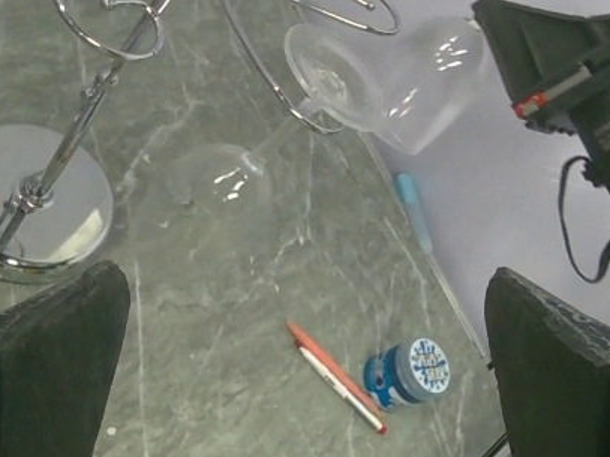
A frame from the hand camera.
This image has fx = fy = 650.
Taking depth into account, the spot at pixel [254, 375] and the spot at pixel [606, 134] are 0.395 m apart.
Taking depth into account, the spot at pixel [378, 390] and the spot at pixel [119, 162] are 0.355 m apart.
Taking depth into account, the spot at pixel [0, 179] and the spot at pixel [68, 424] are 0.471 m apart.
